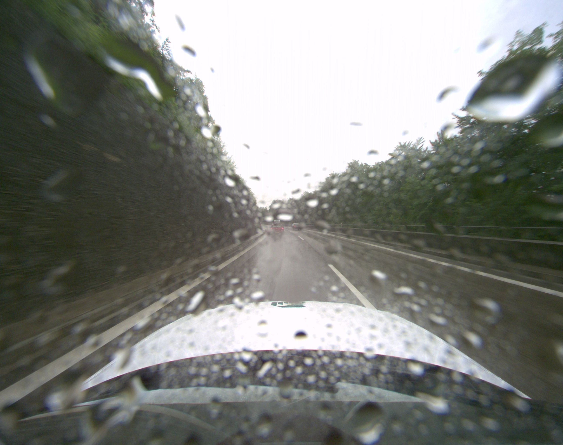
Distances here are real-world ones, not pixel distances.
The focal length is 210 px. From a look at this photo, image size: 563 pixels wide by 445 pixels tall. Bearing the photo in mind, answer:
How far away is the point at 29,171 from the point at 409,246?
44.7 feet

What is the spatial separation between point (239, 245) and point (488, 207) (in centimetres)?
1487

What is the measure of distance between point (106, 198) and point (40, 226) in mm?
1703

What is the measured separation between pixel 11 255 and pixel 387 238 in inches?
662

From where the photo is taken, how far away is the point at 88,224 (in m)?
4.51

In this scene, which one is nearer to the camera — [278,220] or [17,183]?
[17,183]

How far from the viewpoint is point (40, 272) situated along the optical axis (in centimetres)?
353

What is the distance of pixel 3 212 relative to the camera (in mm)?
3274

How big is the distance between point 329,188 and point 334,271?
62.6 meters

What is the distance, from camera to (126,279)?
17.0ft

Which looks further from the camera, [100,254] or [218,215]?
[218,215]

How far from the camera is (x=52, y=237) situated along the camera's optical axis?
3.84 metres

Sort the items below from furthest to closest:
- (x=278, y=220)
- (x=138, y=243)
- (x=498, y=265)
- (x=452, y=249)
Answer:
(x=278, y=220), (x=452, y=249), (x=498, y=265), (x=138, y=243)

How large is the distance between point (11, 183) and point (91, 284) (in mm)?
2137

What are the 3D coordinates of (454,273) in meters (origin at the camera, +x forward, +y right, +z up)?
(6.10, 4.90, -1.48)

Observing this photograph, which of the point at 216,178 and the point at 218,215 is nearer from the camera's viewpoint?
the point at 218,215

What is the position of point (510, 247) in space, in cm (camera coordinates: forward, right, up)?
(676, 722, -83)

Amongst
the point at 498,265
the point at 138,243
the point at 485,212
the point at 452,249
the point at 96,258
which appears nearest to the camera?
the point at 96,258

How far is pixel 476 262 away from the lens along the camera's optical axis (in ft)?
23.4

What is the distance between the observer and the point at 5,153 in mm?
3511

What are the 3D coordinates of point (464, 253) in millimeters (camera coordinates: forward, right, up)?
(8422, 7147, -1276)

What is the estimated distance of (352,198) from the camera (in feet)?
160

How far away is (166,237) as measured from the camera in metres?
7.28
